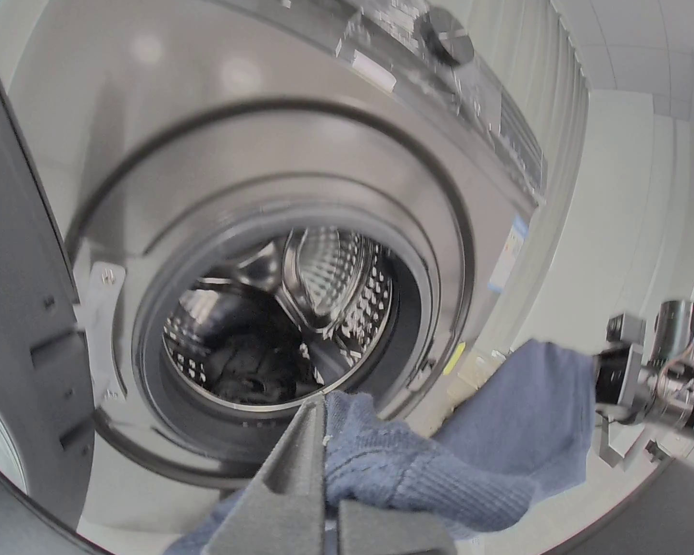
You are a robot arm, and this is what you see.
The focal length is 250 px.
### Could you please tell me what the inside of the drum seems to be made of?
It seems to be made of shiny, perforated metal.

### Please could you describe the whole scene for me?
A front-loading washing machine stands with its door open, and some dark fabric lies inside. In the foreground, a gripper holds a piece of blue fabric, with another robotic device at the right. Pale curtains and walls are visible in the background.

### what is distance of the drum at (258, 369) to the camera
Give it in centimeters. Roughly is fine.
Approximately 42 cm

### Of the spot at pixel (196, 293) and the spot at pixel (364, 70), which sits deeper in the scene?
The spot at pixel (196, 293)

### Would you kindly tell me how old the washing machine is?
I can't tell its age from the photo.

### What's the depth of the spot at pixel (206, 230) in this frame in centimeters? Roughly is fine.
Approximately 15 cm

